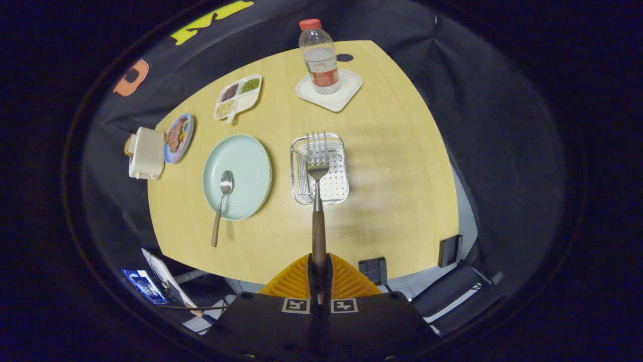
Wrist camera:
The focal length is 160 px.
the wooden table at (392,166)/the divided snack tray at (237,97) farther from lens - the divided snack tray
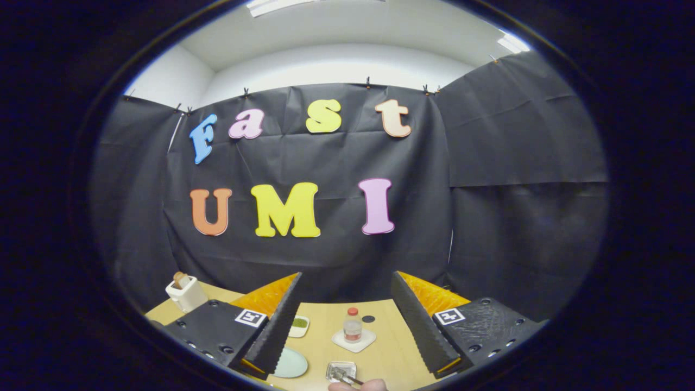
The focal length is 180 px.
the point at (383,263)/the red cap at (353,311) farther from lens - the point at (383,263)
